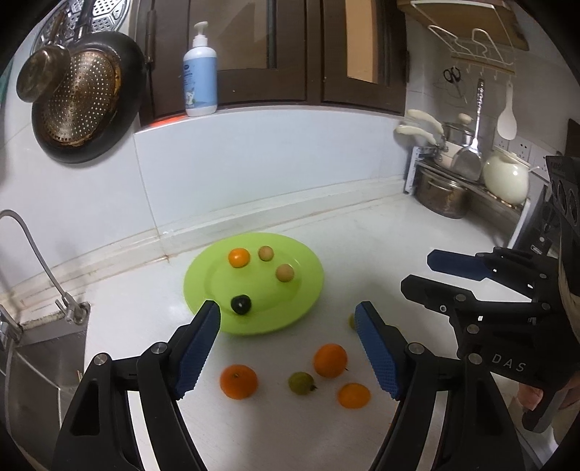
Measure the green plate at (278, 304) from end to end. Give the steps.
True size ≈ 21.5 cm
Edges: (183, 288), (323, 278)
Size in pixels = √((323 - 183)² + (288 - 278)²) = 140 px
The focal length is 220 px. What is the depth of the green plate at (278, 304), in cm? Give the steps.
Distance from the camera = focal length × true size / size in pixels = 220 × 21.5 / 140 = 33.8 cm
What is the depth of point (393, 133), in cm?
52.5
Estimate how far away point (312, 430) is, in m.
0.173
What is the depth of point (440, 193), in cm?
51.8
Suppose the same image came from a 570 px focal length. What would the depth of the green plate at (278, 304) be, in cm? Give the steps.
Distance from the camera = focal length × true size / size in pixels = 570 × 21.5 / 140 = 87.5 cm
